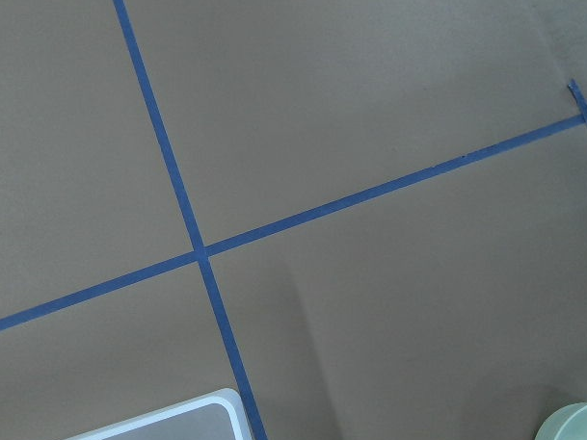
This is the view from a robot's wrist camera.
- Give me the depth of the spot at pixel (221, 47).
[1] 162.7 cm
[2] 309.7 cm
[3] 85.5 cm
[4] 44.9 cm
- [4] 44.9 cm
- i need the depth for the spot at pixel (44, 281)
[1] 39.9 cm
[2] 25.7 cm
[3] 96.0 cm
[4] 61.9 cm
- [1] 39.9 cm
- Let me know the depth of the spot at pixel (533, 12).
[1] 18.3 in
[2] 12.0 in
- [1] 18.3 in
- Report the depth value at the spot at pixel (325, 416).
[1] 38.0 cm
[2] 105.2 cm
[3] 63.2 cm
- [1] 38.0 cm
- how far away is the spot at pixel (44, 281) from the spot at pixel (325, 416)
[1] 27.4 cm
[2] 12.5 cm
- [1] 27.4 cm
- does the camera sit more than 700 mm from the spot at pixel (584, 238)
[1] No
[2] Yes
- [1] No
